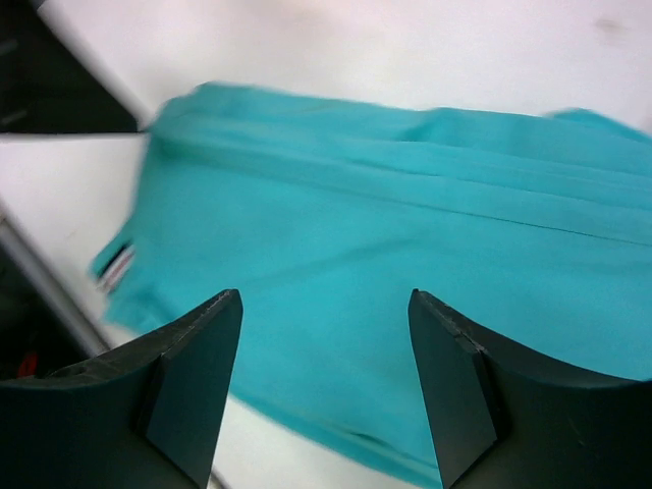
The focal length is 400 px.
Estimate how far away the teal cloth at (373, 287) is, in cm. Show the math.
Actual span ≈ 25.3 cm
Edge pixels: (361, 462), (386, 108)
Span in the image = √((386 − 361)² + (462 − 108)²) = 355 px
Depth = focal length × actual span / span in the image = 400 × 25.3 / 355 = 28.5 cm
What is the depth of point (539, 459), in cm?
6.0
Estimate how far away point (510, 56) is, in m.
0.296
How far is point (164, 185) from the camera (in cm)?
33.6
